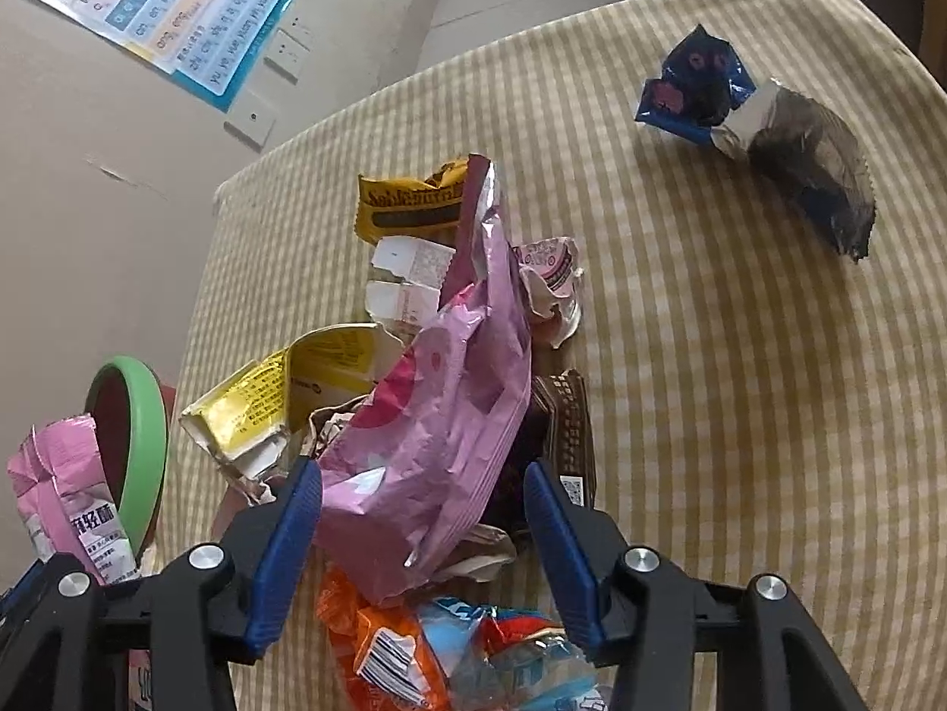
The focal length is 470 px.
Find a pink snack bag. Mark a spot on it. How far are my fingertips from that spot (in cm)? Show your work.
Where the fingertips would meet: at (424, 483), depth ≈ 12.9 cm
Pink snack bag: at (442, 428), depth ≈ 12.0 cm
Ahead = object depth - fingertip depth = 12.0 - 12.9 = -0.9 cm
Right of the fingertips ≈ 0.5 cm
Down from the fingertips ≈ -1.8 cm
Total distance = sqrt(ahead^2 + right^2 + down^2) = sqrt((-0.9)^2 + 0.5^2 + (-1.8)^2) = 2.1 cm
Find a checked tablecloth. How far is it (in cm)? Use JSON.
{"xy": [761, 374], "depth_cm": 13.5}
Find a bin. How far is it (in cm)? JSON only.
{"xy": [135, 450], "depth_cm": 31.9}
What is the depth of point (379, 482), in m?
0.128
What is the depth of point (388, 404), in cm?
13.8
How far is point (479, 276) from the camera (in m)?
0.134
